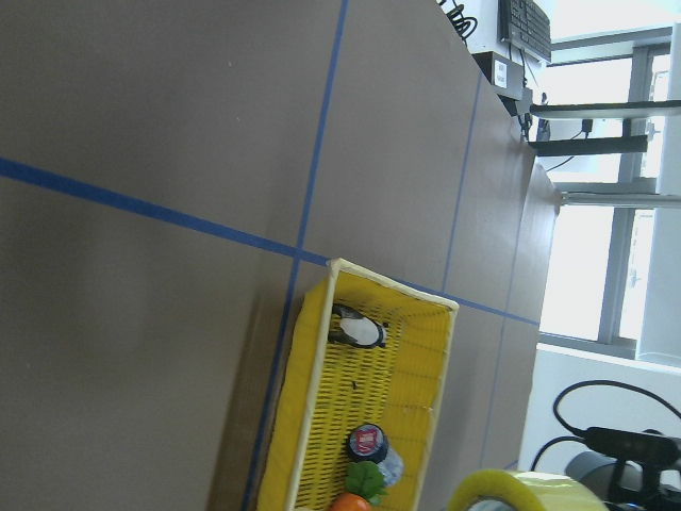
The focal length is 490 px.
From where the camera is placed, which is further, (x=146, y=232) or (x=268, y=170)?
(x=268, y=170)

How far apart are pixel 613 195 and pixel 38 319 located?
4.928ft

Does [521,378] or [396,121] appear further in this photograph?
[521,378]

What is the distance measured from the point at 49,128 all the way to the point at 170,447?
25.2 cm

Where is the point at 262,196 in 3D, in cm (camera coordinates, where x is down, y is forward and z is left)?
(-5.6, 45.2, 7.2)

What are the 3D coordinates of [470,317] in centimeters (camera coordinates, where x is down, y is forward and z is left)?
(11.5, 94.5, -24.9)

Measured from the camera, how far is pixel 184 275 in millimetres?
390

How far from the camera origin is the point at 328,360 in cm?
55.8

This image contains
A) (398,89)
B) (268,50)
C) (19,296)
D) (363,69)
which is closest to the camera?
(19,296)

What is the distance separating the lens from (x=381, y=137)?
0.615m

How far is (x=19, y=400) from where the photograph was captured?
298 mm

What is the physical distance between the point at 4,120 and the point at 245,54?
0.203 metres

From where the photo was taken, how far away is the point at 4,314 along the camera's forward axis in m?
0.287

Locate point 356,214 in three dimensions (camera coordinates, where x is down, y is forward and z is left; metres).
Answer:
(-0.051, 0.586, -0.020)

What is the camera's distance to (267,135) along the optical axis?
452mm

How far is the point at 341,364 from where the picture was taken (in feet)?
1.910

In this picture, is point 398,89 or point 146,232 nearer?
point 146,232

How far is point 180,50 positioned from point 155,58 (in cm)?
2.3

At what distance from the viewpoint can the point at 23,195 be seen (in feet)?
0.950

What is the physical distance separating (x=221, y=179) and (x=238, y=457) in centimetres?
25.4

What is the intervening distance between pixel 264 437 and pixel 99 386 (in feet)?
0.622

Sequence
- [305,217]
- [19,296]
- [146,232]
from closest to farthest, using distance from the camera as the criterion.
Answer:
[19,296]
[146,232]
[305,217]

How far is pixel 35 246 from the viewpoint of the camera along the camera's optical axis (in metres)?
0.297
